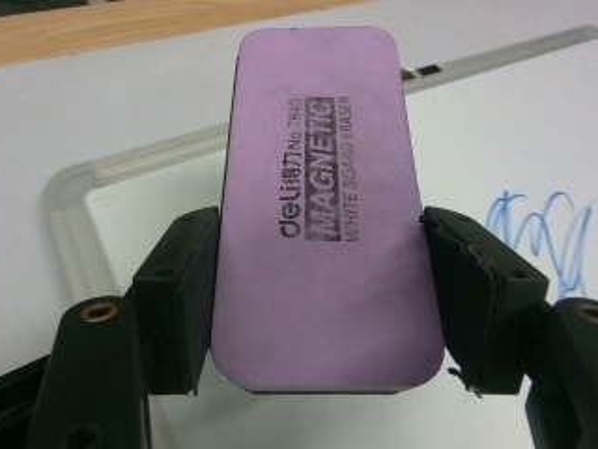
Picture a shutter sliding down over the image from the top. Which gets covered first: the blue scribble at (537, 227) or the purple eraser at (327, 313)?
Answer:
The blue scribble
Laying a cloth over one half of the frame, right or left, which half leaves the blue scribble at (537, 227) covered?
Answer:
Right
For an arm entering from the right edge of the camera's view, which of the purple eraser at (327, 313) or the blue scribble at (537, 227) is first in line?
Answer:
The blue scribble
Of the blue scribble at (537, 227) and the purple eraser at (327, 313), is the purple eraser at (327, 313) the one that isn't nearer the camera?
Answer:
No
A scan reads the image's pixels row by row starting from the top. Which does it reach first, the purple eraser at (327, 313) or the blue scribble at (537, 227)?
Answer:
The blue scribble
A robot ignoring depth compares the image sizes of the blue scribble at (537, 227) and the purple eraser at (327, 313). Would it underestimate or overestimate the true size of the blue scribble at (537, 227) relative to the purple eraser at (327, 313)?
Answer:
Underestimate
